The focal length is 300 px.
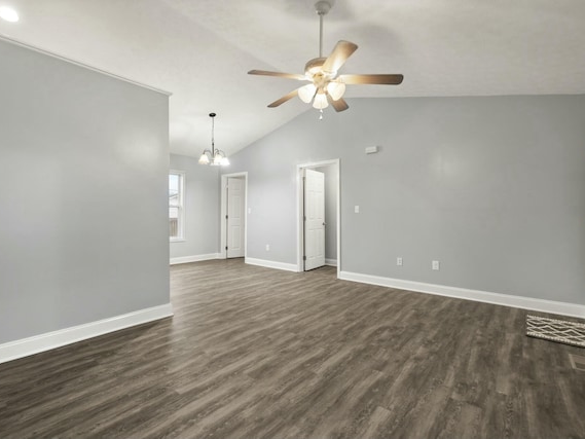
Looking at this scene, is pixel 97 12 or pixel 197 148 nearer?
pixel 97 12

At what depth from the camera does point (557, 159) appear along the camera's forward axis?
3664 mm

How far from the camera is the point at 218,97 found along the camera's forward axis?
4726 millimetres

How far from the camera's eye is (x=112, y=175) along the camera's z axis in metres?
3.02

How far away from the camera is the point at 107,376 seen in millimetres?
2162

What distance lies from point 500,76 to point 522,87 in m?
0.49

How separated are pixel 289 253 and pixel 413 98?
3520 millimetres

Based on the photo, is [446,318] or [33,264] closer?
[33,264]

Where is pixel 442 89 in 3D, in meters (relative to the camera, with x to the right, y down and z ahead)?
(1.94, -1.68, 4.00)

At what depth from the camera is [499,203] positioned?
3.99 m

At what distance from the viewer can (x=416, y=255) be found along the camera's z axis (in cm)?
462

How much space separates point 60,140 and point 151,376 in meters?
2.23

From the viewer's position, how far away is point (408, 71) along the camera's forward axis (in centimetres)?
349

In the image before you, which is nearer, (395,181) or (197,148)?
(395,181)

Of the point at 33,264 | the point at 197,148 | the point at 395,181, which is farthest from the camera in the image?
the point at 197,148

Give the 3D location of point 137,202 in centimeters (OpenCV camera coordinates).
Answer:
(-169, -19, 322)

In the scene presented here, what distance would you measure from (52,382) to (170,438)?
1173 mm

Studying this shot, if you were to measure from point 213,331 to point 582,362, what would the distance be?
315cm

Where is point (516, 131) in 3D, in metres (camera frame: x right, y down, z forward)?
(2.78, -1.10, 3.87)

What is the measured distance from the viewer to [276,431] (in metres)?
1.64

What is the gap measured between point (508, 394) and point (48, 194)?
3898mm

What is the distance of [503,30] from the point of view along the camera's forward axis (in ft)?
7.91

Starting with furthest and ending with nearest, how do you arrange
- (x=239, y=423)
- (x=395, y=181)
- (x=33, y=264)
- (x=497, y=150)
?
(x=395, y=181) > (x=497, y=150) > (x=33, y=264) > (x=239, y=423)
